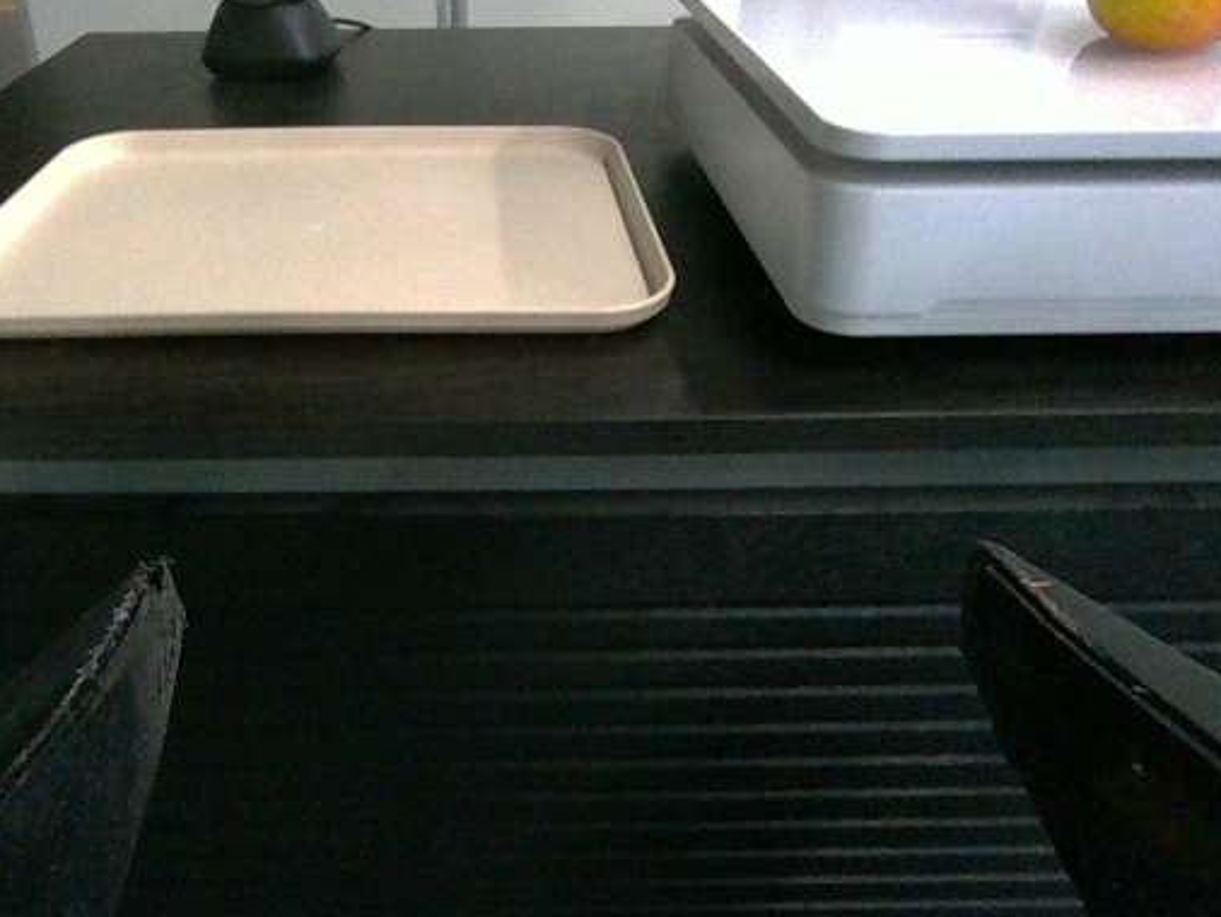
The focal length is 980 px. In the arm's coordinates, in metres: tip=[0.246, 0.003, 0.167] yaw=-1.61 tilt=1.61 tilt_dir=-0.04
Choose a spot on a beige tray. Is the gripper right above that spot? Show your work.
Beige tray: at (290, 225)
Where the gripper would land: below the picture
Offset right in the picture ≈ -0.097 m
Offset up in the picture ≈ 0.369 m
Picture right, in the arm's axes = (cos(yaw), sin(yaw)) = (cos(-1.61), sin(-1.61)) = (-0.039, -0.999)
Picture up, in the arm's axes = (-sin(yaw), cos(yaw)) = (0.999, -0.039)
Move = offset right × picture right + offset up × picture up = -0.097 × (-0.039, -0.999) + 0.369 × (0.999, -0.039) = (0.372, 0.083) m
Goal = tip + move = (0.246, 0.003) + (0.372, 0.083) = (0.618, 0.086) m
Distance to move = √(0.372² + 0.083²) = 0.381 m
Lined up (within 0.02 m)? 0.381 ≥ 0.02, so no
